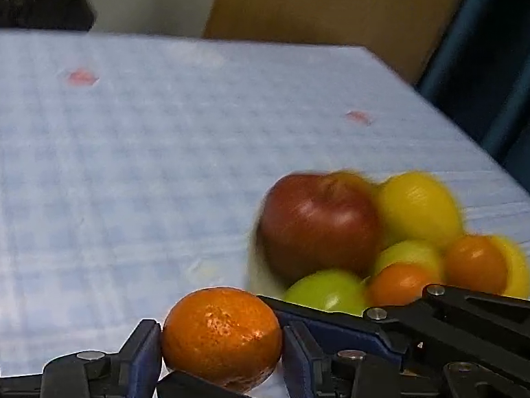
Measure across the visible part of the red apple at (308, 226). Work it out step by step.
Real size ≈ 6.4 cm
Opposite edges: (259, 232), (380, 218)
Size in the image = sqrt((380 - 259)^2 + (232 - 218)^2) = 122 px
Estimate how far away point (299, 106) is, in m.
0.456
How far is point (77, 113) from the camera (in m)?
0.349
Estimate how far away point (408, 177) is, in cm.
31.2
